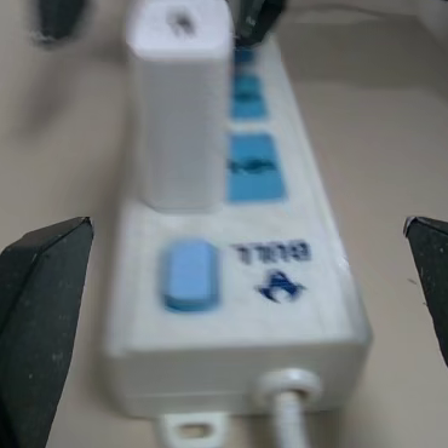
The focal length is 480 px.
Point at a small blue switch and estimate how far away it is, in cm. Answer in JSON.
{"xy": [188, 274], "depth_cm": 11.2}
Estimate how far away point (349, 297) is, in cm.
11.1
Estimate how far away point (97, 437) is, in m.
0.12
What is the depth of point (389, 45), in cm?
27.8
